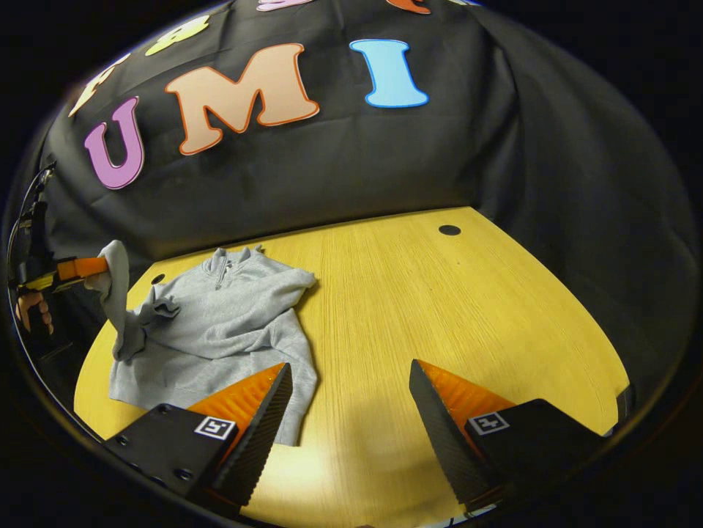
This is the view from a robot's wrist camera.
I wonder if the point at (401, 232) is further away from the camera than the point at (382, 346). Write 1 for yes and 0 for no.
1
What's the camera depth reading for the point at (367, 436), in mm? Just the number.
192
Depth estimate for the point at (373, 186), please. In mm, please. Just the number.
594
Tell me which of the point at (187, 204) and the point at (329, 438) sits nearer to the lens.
point at (329, 438)
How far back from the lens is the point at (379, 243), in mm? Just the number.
546
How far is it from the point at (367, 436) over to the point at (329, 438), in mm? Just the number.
44
